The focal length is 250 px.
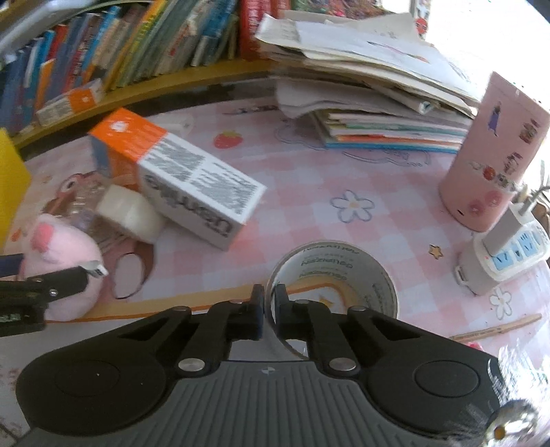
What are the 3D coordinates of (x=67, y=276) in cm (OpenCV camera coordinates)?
(-13.2, 3.2, 13.1)

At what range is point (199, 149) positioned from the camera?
187 mm

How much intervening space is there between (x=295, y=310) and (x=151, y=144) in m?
0.158

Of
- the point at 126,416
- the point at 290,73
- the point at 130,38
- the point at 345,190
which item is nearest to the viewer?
the point at 126,416

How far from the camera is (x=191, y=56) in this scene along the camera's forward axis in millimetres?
397

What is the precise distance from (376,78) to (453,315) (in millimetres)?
238

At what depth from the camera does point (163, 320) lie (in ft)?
0.255

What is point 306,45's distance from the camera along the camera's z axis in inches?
8.16

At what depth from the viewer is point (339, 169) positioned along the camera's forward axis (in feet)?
0.907

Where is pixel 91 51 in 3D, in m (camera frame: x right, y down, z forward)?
(-0.327, -0.335, 0.310)

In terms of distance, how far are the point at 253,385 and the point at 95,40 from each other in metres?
0.551

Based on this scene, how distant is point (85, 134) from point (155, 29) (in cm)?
25.2

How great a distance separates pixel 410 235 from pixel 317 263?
12.1cm

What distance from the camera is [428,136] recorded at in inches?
10.96

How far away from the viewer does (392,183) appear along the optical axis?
263mm

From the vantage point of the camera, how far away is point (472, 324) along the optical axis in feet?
0.532

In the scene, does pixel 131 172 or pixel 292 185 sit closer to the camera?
pixel 131 172

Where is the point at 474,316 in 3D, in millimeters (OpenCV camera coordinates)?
(191, 79, 166)

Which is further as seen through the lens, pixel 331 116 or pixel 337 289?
pixel 331 116

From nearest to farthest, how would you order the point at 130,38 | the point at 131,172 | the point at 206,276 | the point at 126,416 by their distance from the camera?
1. the point at 126,416
2. the point at 131,172
3. the point at 206,276
4. the point at 130,38

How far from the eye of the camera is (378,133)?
0.278 metres

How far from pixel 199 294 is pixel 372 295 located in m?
0.129

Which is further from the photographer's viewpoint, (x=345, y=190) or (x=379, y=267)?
(x=345, y=190)
